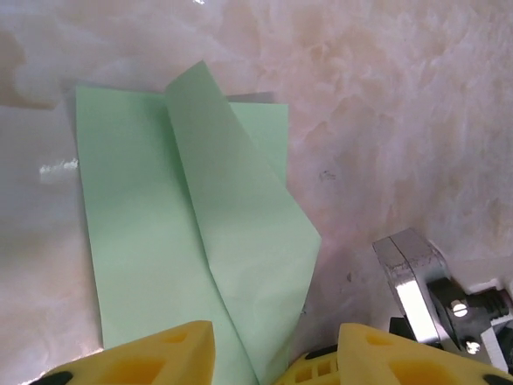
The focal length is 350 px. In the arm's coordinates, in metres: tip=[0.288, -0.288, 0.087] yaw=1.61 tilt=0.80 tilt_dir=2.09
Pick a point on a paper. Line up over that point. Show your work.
Paper: at (155, 282)
Going straight down, the gripper lands at: (164, 278)
Error right in the image: about -0.003 m
Error up in the image: about -0.001 m
Image right, in the arm's axes = (cos(yaw), sin(yaw)) = (cos(1.61), sin(1.61)) = (-0.039, 0.999)
Image up, in the arm's axes = (-sin(yaw), cos(yaw)) = (-0.999, -0.039)
Move = error right * image right + error up * image up = -0.003 * (-0.039, 0.999) + (-0.001) * (-0.999, -0.039) = (0.001, -0.003) m
Target = tip + move = (0.288, -0.288) + (0.001, -0.003) = (0.289, -0.291) m
Length of the move = sqrt(0.001^2 + (-0.003)^2) = 0.003 m
Lined up before moving (within 0.02 m)? 0.003 < 0.02, so yes
